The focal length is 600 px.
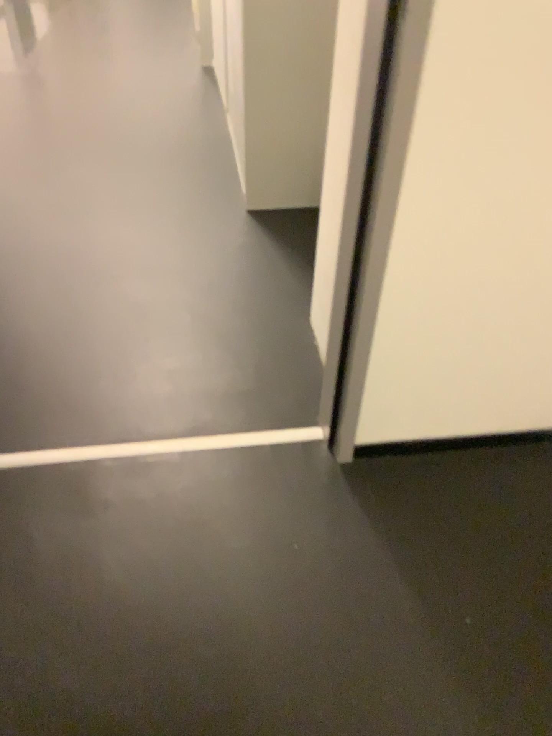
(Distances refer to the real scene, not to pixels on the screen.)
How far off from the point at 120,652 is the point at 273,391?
75 centimetres

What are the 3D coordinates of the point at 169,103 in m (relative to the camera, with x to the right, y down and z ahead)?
(-0.60, -1.46, 3.44)

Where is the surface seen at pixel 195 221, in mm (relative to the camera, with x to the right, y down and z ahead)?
(-311, -544, 2359)

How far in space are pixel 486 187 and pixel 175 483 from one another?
0.90 meters

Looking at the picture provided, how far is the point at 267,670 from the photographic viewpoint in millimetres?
1079

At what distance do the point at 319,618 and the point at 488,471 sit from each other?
56 centimetres

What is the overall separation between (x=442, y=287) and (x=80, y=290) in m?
1.26

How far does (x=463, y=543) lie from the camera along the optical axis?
4.23 ft

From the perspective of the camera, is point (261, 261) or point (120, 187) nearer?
point (261, 261)

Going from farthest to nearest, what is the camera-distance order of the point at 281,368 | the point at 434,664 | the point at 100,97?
the point at 100,97 → the point at 281,368 → the point at 434,664

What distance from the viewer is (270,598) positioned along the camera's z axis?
46.6 inches

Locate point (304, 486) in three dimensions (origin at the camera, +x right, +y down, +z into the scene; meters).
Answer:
(0.07, 0.29, 1.40)

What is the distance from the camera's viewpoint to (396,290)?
45.2 inches

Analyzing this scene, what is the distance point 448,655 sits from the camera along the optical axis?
3.64 ft

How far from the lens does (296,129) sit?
226 centimetres

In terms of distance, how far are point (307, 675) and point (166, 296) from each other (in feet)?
4.09

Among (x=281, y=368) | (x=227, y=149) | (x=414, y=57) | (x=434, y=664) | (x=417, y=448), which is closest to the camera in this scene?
(x=414, y=57)

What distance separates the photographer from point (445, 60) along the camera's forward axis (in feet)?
2.89

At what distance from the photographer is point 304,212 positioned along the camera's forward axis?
2455mm

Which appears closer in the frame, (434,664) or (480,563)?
(434,664)

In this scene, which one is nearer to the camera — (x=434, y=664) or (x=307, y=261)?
(x=434, y=664)

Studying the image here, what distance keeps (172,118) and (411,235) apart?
2566 mm

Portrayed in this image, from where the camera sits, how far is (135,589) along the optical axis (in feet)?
3.90
